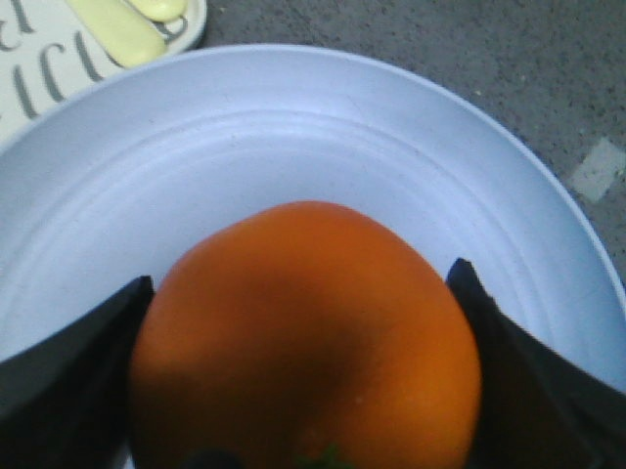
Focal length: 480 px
> Point column 291, row 336 or point column 586, row 257: which one is farther away from the camera?
Point column 586, row 257
> Point column 519, row 170 or point column 15, row 399: which one is farther away from the camera?
Point column 519, row 170
> Point column 184, row 258 or point column 604, row 412: which one is farther away from the camera?
Point column 184, row 258
> Estimate the distance between the camera and point column 374, row 308. I need it in centimetres.
8.5 cm
> distance from point column 586, row 257 to point column 374, row 308 in centimetres?
11.2 cm
> For the log: distance between point column 604, row 412 and point column 184, row 258 in centimetres?
7.7 cm
